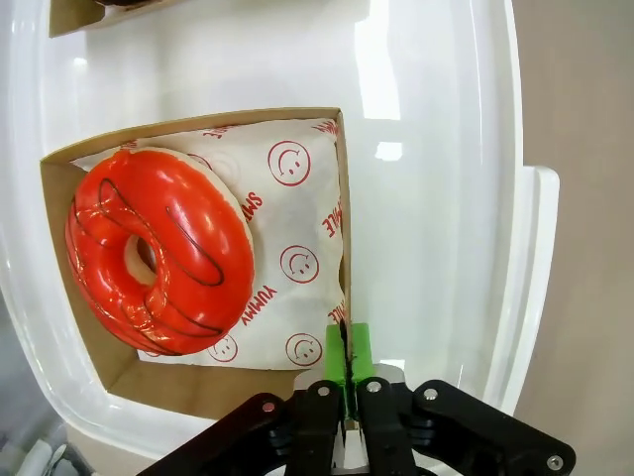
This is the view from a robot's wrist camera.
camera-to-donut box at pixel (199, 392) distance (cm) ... 16.9
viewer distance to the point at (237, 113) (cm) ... 12.7
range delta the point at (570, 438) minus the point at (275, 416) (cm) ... 8.9
